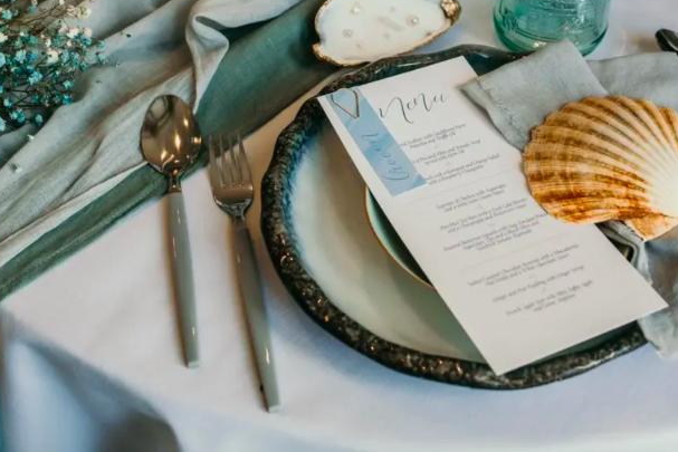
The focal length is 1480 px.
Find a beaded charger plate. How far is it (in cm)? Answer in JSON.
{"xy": [361, 265], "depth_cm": 94.4}
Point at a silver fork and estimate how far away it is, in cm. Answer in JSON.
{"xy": [246, 262], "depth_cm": 94.3}
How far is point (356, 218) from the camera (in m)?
0.973
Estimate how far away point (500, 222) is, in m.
0.944
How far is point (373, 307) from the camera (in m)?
0.917
